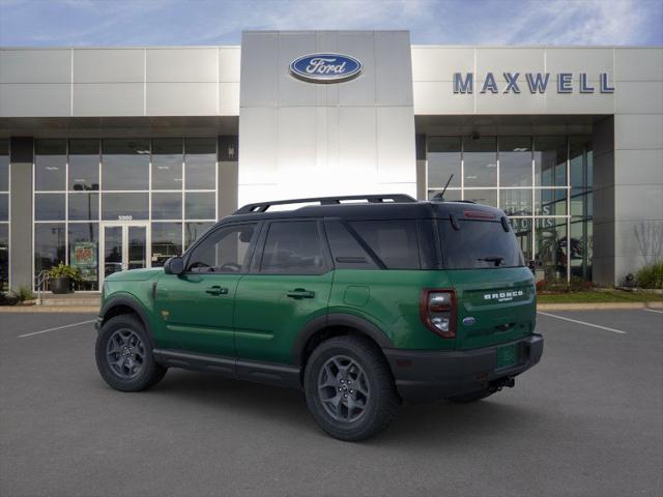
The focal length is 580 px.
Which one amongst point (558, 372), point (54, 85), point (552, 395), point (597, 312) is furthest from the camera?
point (54, 85)

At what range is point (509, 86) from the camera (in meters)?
18.2

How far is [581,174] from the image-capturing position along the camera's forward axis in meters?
21.4

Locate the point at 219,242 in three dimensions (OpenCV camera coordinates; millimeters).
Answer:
(-1108, -56, 5691)

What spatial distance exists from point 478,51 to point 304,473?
17.1 metres

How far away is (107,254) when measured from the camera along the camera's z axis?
20.2 meters

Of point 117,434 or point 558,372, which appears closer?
point 117,434

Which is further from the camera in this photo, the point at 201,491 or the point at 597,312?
the point at 597,312

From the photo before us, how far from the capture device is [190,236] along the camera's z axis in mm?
20391

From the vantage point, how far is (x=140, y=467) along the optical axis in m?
3.86

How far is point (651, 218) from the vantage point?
1875cm

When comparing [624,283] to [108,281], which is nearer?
[108,281]

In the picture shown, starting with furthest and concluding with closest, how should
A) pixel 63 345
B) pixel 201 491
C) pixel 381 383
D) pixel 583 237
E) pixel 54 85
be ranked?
pixel 583 237
pixel 54 85
pixel 63 345
pixel 381 383
pixel 201 491

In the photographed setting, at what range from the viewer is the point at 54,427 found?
477cm

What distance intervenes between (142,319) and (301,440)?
91.8 inches

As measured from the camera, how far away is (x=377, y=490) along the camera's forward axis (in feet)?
11.5

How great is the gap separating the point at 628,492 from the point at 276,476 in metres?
2.15

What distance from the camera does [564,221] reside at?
21266 mm

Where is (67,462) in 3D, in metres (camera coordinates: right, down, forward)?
(-1.81, 1.47, 3.96)

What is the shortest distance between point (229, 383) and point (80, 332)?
5.74 m

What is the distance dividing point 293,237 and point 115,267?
55.0ft

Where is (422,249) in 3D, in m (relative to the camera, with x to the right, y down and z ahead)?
(0.66, 0.00, 4.22)

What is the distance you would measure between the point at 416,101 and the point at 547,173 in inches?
259
